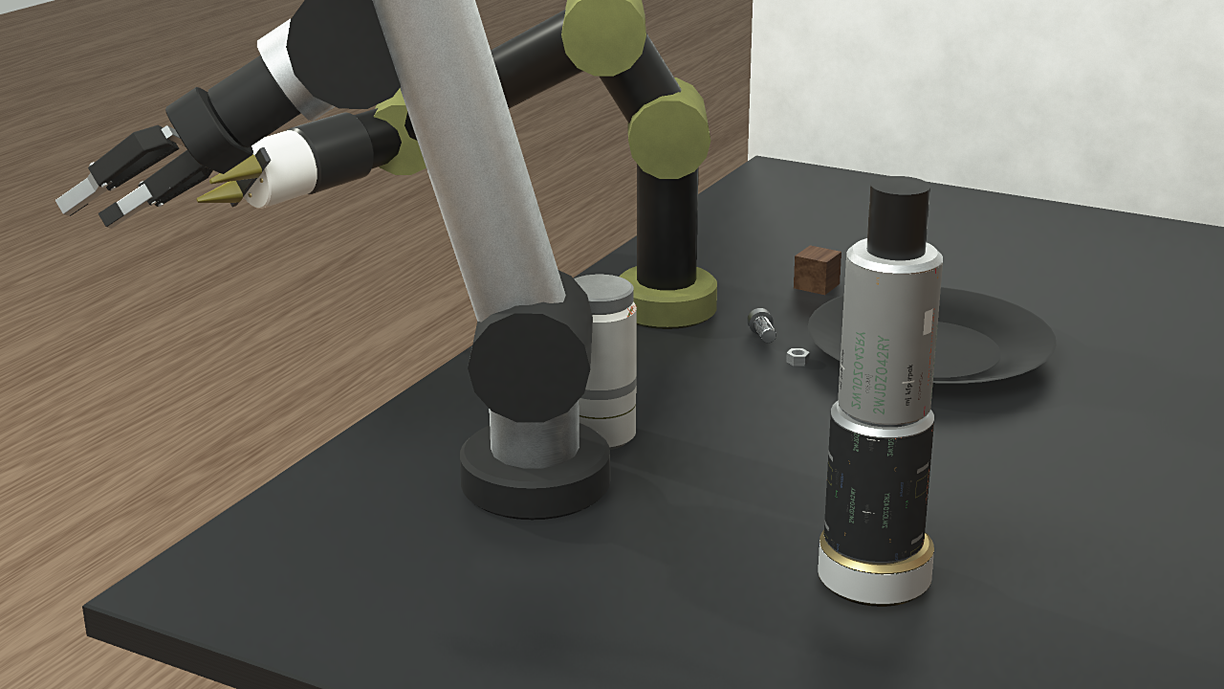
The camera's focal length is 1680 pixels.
Determine the distance from the bolt at pixel [762, 324] to the can at pixel [888, 337].
About 0.52 m.

Which of the nut at pixel [797, 357] and point [223, 162] is at the front, depth-wise?
Point [223, 162].

which one closer to camera, point [658, 477] or the can at pixel [888, 337]?
The can at pixel [888, 337].

Please estimate how far the nut at pixel [797, 357] lies from point [223, 162].
About 0.60 m.

How far back from the lens is point [835, 322]?
About 1.69 m.

Along the viewing direction, how far away is the bolt at pixel [762, 324]?
About 1.67 m.

